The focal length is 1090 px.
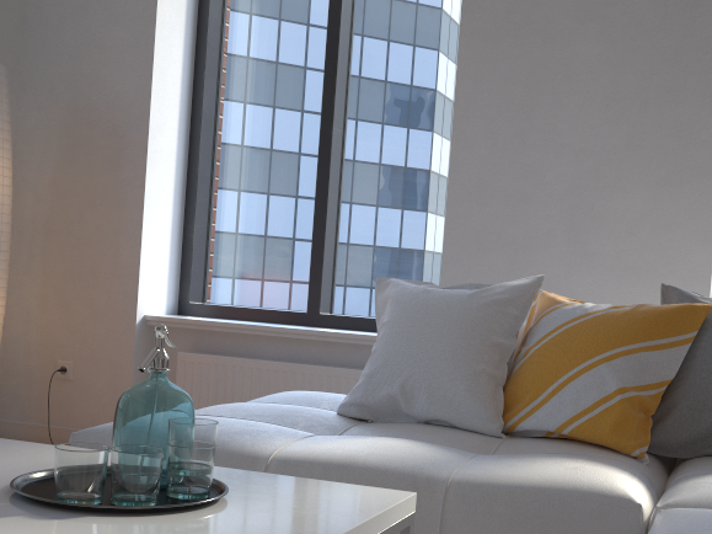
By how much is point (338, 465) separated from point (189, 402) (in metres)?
0.65

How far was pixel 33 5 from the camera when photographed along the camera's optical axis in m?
4.83

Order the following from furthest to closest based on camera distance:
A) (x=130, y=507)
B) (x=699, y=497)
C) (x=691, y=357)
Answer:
(x=691, y=357)
(x=699, y=497)
(x=130, y=507)

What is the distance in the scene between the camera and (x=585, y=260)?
3981 mm

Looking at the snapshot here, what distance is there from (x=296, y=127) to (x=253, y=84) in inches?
11.4

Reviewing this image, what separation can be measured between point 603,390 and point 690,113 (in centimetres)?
157

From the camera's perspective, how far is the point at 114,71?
468 centimetres

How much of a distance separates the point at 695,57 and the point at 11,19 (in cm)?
286

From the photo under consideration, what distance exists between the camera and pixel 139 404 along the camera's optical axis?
1.74m

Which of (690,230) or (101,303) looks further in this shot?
(101,303)

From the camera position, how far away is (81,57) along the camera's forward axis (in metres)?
4.74

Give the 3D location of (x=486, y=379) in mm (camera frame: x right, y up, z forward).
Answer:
(345, -298, 2862)

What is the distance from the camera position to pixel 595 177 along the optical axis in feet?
13.1

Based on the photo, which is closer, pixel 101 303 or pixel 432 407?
pixel 432 407

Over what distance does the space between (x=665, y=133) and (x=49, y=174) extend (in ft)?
8.45

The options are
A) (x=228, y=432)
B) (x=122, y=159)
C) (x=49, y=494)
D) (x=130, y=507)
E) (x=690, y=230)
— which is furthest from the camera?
(x=122, y=159)

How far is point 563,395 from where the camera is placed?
9.01 ft

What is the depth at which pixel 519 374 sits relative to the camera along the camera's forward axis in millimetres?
2879

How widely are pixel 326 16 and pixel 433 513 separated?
122 inches

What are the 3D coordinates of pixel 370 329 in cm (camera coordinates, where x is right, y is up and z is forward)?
(6, -26, 461)

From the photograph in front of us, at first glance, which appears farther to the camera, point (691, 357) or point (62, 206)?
point (62, 206)

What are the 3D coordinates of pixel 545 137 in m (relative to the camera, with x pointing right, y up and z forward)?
(0.70, 0.48, 4.05)

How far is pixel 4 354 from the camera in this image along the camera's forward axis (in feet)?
15.8
